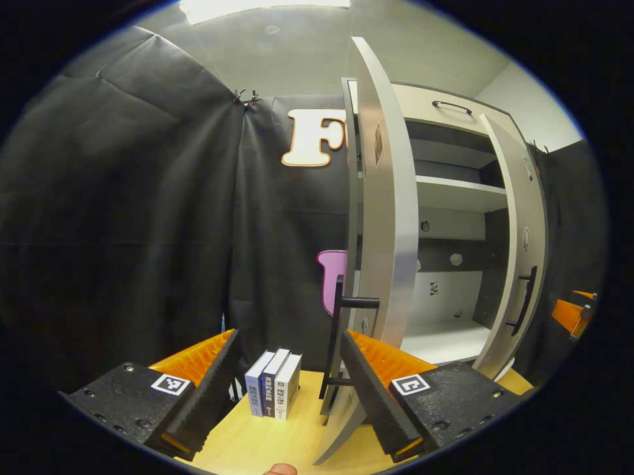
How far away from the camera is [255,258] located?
0.663m

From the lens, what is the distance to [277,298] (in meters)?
0.691

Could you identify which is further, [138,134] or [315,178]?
[315,178]

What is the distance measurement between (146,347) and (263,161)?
29.33 inches

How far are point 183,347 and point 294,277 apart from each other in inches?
17.08

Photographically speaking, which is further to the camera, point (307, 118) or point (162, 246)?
point (307, 118)

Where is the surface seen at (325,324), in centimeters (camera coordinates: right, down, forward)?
(3.5, 34.1, 67.7)

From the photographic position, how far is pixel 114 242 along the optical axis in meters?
0.261

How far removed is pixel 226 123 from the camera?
1.982 ft

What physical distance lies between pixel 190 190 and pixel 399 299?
532mm

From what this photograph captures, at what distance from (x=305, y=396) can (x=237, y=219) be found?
0.735 meters

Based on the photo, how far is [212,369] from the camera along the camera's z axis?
8.0cm

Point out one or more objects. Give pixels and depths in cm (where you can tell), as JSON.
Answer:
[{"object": "light wooden tabletop", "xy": [273, 442]}, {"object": "white shelf", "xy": [455, 194], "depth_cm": 43.2}]

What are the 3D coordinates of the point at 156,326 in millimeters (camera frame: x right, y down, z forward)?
(-354, 230, 332)

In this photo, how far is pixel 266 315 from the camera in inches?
27.07

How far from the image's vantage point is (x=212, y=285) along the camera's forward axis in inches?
20.82

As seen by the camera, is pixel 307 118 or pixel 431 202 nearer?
pixel 431 202

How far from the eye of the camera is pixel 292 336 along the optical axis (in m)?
0.687
